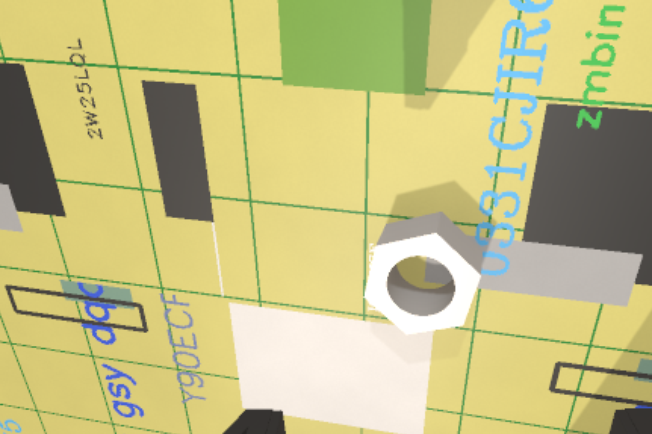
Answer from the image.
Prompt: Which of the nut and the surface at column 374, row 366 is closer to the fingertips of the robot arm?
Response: The nut

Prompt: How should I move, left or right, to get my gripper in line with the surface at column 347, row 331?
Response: Left

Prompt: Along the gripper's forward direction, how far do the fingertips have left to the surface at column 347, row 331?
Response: 0.084 m

